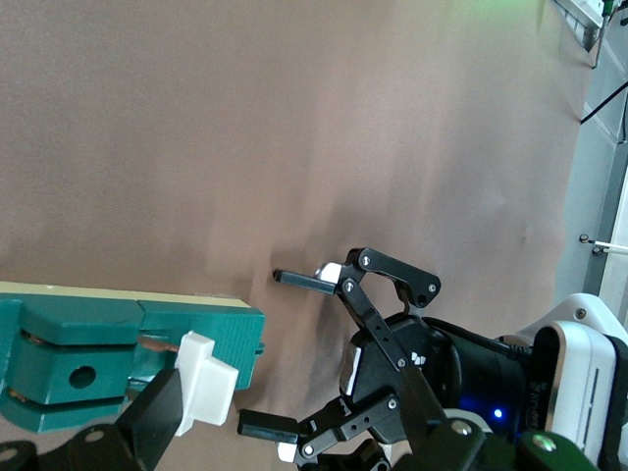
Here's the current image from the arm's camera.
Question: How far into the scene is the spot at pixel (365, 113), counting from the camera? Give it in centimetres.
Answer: About 28.0cm.

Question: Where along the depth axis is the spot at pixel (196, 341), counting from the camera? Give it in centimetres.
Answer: About 15.0cm.

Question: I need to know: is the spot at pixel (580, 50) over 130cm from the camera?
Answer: No.

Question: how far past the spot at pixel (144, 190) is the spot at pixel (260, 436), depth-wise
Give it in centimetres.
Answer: About 3.4cm.

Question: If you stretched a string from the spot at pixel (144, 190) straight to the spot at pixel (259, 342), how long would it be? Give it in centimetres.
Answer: About 10.3cm.

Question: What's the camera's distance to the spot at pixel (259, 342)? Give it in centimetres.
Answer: About 21.7cm.

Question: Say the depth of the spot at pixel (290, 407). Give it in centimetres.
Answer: About 27.8cm.

